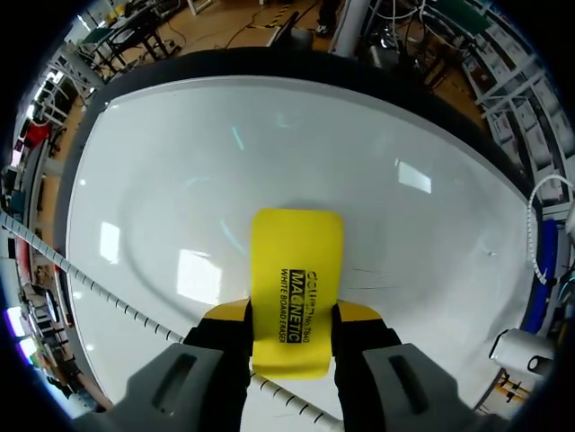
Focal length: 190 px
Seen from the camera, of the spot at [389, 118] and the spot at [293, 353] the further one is the spot at [389, 118].
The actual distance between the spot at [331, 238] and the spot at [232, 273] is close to 3 inches.
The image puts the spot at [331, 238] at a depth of 4 inches.
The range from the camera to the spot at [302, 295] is 4 inches.
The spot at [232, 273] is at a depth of 5 inches.
